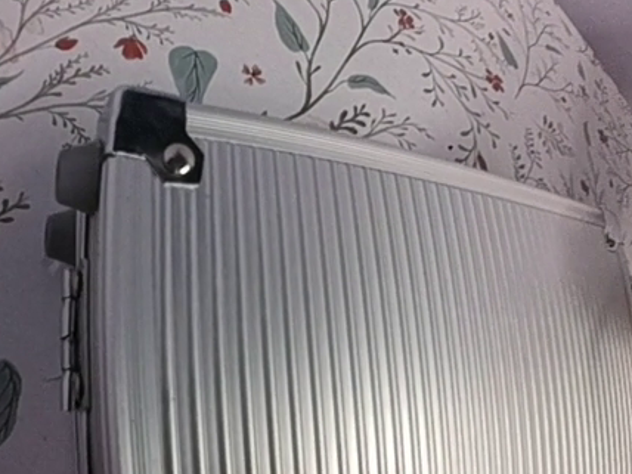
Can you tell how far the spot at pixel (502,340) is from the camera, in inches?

5.0

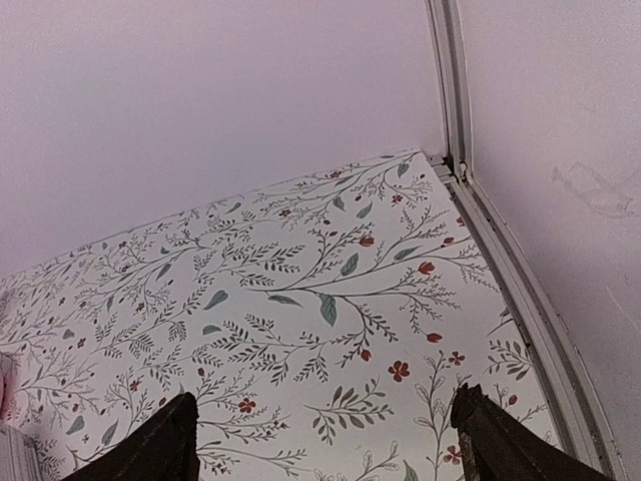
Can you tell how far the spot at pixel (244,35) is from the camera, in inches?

13.8

